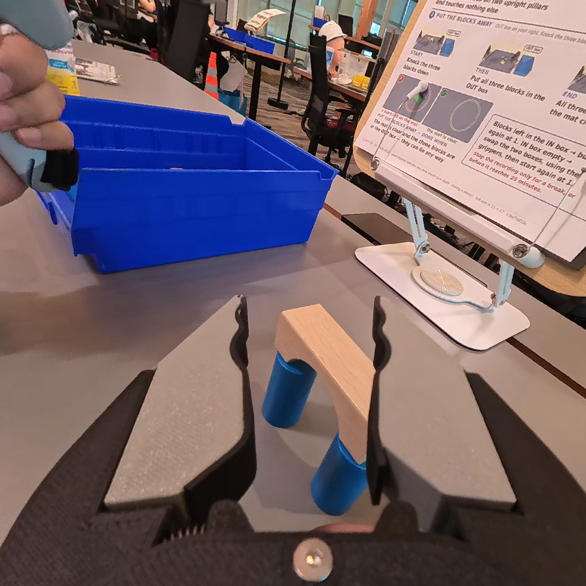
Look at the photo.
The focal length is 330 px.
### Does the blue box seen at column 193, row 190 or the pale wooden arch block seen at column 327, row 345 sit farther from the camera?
The blue box, it's more distant.

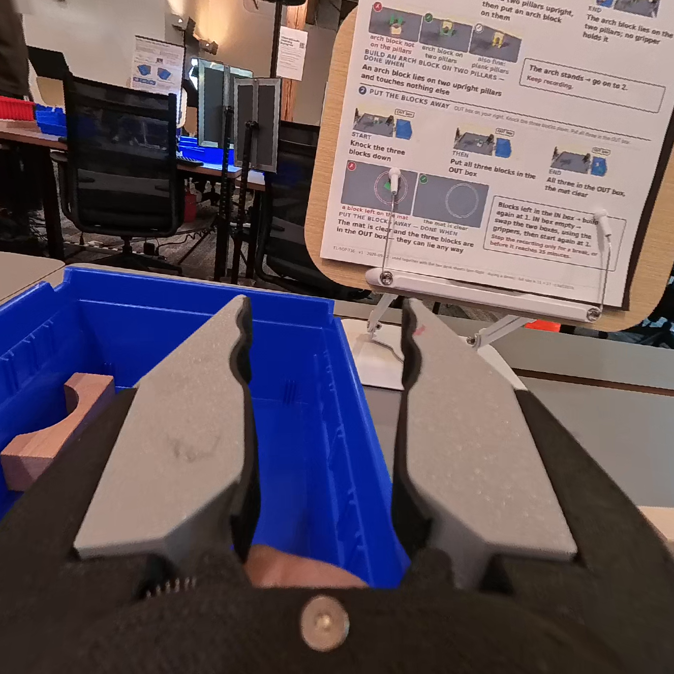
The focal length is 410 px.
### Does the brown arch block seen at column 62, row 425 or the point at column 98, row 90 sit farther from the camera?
The point at column 98, row 90, it's more distant.

